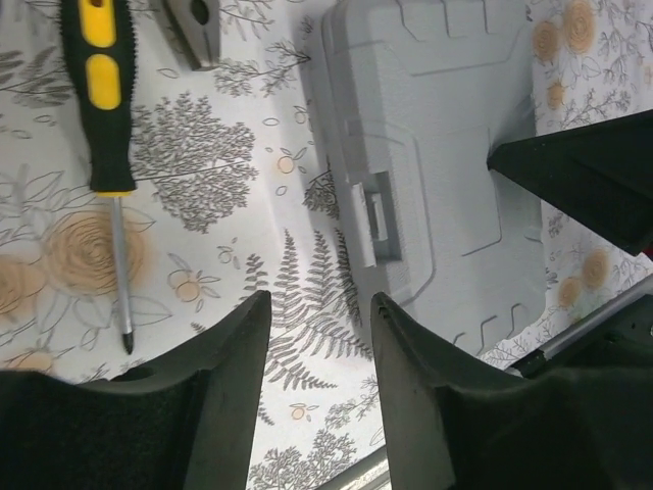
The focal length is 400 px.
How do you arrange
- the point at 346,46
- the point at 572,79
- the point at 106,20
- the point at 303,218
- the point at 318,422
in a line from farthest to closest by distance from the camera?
the point at 572,79 > the point at 318,422 > the point at 303,218 > the point at 346,46 > the point at 106,20

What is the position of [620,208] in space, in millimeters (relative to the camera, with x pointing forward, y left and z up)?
(176, -131, 19)

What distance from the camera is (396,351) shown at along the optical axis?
0.099 metres

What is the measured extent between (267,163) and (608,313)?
35.9cm

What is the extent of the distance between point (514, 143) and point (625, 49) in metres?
0.230

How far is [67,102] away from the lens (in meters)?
0.161

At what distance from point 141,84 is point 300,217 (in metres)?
0.097

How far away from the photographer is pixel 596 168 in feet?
0.589

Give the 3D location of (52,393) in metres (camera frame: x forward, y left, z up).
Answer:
(0.037, 0.026, -0.014)

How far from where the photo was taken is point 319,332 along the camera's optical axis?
23.2 cm

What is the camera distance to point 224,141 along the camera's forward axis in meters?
0.192

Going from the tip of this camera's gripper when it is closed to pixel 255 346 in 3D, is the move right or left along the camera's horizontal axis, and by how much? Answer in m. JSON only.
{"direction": "left", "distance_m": 0.019}

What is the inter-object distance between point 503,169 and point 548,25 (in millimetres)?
158

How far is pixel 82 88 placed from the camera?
0.484 ft

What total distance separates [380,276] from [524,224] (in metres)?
0.098

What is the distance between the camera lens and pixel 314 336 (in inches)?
9.11

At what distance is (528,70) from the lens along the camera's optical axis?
213 mm

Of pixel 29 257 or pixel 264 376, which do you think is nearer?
pixel 29 257

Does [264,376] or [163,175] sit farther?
[264,376]

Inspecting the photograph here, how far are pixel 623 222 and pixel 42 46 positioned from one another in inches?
10.06

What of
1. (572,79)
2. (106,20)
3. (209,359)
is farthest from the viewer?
(572,79)

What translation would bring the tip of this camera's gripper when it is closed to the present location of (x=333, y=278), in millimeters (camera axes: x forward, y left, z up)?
(82, -6, 2)

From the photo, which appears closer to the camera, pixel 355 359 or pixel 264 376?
pixel 264 376

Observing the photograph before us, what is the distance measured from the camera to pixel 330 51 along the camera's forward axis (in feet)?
0.587

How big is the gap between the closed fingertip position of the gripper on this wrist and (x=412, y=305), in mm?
67

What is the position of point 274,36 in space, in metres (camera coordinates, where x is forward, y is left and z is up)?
(0.195, 0.027, 0.106)

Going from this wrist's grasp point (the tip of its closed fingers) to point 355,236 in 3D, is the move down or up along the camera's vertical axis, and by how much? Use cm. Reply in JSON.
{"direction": "up", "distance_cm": 2.5}
